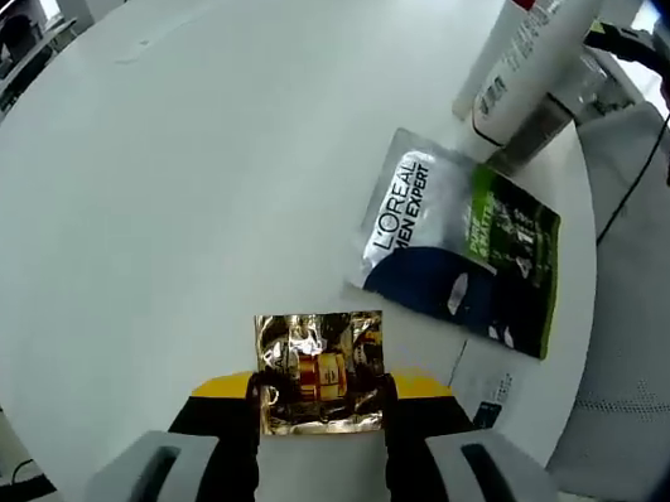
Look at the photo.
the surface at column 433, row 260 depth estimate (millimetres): 142
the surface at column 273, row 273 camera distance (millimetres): 135
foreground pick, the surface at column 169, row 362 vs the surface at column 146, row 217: surface at column 169, row 362
